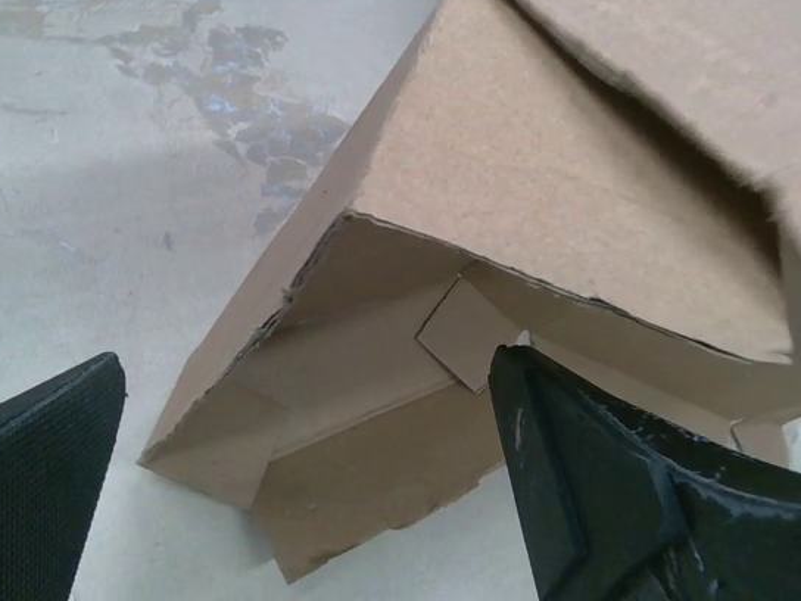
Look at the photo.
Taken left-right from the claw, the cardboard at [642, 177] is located 5.4 cm to the right.
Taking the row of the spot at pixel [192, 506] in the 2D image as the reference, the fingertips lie above it.
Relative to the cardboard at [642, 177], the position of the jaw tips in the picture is lower.
